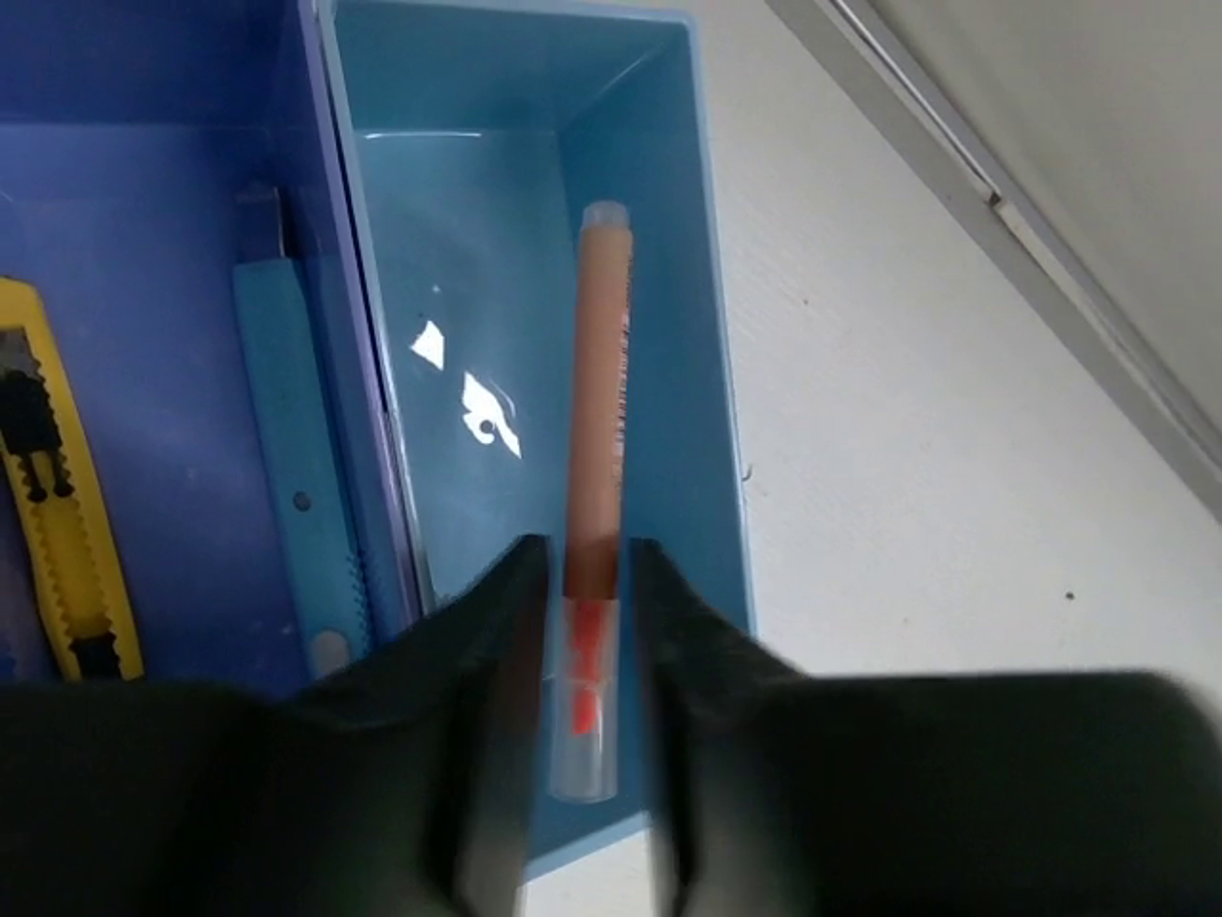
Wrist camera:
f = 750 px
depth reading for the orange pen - 6 inches.
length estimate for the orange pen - 5 inches.
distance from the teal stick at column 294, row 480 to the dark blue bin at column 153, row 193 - 3 inches.
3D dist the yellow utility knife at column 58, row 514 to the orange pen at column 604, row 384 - 5 inches.
